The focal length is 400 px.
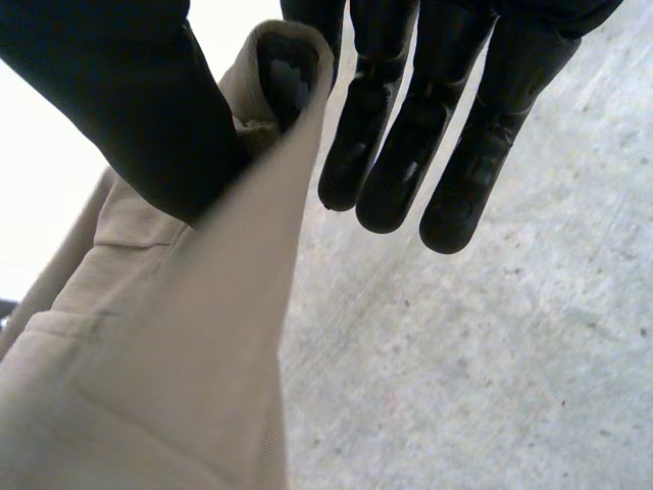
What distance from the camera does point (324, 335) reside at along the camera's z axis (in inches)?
28.07

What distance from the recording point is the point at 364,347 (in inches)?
26.95

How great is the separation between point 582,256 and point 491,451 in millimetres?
328

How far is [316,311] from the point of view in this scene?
732 mm

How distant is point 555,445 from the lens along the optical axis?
0.559 m

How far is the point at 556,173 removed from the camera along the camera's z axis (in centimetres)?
67.6

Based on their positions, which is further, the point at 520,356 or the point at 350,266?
the point at 350,266

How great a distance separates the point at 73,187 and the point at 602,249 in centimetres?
97.1

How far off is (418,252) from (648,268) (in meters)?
0.336

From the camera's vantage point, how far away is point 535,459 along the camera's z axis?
0.561 metres

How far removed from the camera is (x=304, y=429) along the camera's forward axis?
672 millimetres

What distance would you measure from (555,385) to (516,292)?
144 millimetres

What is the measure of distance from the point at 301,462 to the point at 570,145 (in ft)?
2.299

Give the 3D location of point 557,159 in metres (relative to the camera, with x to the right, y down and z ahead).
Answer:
(0.401, -0.140, 0.682)

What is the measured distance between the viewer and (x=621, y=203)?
63.0 centimetres

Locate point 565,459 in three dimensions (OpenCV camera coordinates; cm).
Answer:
(33.6, 30.2, 55.0)

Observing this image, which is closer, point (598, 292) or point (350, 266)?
point (598, 292)

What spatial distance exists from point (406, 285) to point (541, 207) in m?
0.258

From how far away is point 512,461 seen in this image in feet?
1.865

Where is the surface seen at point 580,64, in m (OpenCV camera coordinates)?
(0.467, -0.321, 0.723)

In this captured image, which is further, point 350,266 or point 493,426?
point 350,266
